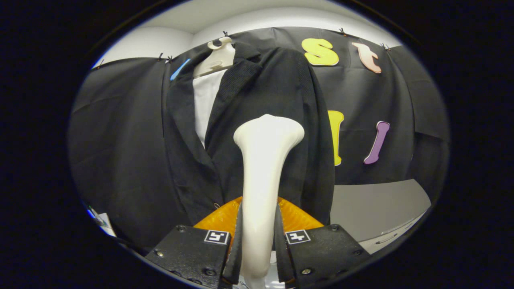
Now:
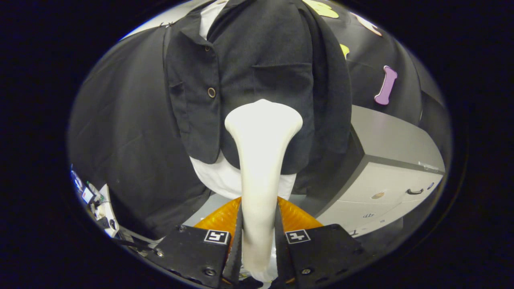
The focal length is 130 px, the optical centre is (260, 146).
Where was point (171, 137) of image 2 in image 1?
[169, 192]
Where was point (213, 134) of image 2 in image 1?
hidden
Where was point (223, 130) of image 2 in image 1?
hidden
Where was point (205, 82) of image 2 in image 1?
[209, 195]
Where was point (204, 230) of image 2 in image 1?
on the gripper
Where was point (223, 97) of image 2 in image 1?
hidden
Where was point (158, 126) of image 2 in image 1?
[156, 181]
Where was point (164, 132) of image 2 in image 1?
[162, 187]
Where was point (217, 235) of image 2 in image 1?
on the gripper
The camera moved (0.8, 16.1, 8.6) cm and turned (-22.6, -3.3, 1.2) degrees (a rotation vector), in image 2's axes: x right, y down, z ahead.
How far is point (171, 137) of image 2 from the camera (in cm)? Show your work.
Match in image 1: (169, 192)
Lens distortion: too large to triangulate
Depth ≈ 72.7 cm
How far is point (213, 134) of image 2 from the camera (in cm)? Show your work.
Match in image 1: hidden, so can't triangulate
Depth ≈ 26.2 cm
